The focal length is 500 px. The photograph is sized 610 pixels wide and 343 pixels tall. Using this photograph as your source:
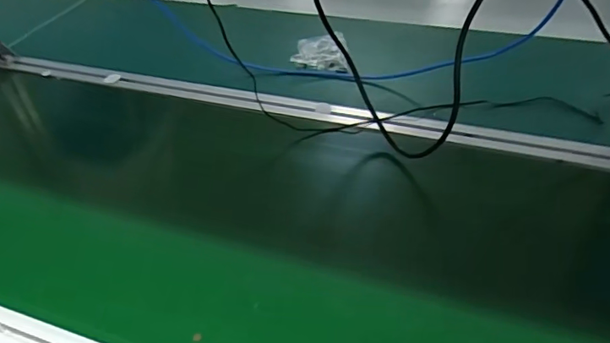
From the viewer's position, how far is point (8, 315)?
54.6 centimetres

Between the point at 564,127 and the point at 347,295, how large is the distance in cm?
42.5

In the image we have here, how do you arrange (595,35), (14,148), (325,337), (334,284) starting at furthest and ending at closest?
(14,148)
(595,35)
(334,284)
(325,337)

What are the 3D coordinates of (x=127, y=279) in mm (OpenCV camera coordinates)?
(-215, 130, 608)

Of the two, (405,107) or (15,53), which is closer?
(405,107)

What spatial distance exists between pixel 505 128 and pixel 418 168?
0.457 feet

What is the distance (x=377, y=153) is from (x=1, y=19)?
772 mm

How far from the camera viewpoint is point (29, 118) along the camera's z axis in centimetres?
109.4

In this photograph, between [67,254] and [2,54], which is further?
[2,54]

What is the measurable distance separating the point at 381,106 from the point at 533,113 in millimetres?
220

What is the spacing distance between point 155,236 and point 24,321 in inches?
8.25

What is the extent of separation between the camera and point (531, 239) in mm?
688

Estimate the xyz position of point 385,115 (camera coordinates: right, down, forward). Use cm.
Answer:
(12.2, -8.5, 75.8)

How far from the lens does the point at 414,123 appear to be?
2.391 feet

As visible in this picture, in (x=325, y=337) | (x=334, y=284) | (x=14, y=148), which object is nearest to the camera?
(x=325, y=337)

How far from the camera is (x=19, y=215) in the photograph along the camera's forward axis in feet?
2.60

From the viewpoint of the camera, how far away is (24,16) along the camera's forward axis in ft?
3.26

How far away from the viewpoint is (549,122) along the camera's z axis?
2.350 ft

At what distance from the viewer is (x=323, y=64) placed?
2.840ft

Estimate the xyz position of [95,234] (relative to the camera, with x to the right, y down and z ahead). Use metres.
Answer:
(-0.305, 0.091, 0.730)

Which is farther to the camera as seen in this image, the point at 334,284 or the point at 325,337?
the point at 334,284

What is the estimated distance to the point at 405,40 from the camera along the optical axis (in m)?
0.85

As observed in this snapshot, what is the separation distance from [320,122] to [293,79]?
12.3 centimetres
